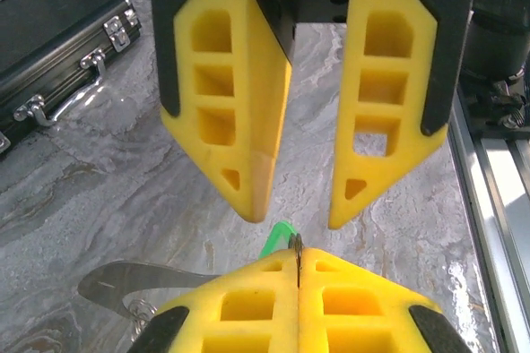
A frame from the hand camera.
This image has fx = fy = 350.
the flat metal fob at pixel (125, 282) side relative to gripper (left/right)	left
side shift to align with the black case at pixel (54, 48)	left by 26.8cm
the flat metal fob at pixel (125, 282) observed depth	25.9cm
